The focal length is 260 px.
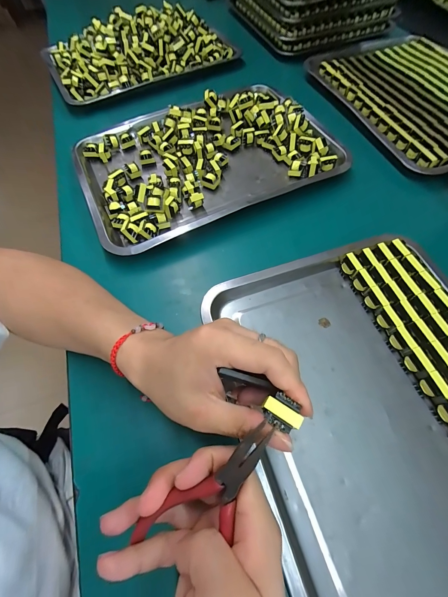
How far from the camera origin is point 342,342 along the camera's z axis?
0.29 meters

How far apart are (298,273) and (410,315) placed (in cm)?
12.4

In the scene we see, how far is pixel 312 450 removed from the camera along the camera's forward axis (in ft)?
0.80

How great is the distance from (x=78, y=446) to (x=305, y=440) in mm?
213

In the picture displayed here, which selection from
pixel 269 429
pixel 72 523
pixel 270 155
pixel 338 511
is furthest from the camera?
pixel 270 155

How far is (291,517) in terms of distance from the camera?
0.22 meters

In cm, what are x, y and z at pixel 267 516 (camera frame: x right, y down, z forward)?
(2.7, 13.2, 16.0)

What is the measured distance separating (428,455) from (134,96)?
2.372ft

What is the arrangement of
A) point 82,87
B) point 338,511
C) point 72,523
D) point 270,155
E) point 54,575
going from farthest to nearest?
point 82,87, point 270,155, point 72,523, point 54,575, point 338,511

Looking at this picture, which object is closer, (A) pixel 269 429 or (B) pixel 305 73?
(A) pixel 269 429

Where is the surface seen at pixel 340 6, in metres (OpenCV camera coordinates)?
(0.238, -0.599, 0.542)

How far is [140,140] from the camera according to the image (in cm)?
45.2

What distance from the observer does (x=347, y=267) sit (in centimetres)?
31.4

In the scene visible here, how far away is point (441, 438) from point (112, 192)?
18.69 inches

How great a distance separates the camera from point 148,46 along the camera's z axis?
1.763ft

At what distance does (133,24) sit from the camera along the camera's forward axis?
21.24 inches

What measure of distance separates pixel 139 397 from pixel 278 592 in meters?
0.18

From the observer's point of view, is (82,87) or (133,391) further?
(82,87)

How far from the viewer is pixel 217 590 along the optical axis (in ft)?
0.41

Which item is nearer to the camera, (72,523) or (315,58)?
(72,523)

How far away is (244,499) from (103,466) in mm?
156

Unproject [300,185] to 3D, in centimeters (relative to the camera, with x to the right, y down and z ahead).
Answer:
(10.7, -15.8, 37.1)

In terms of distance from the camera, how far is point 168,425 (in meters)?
0.26
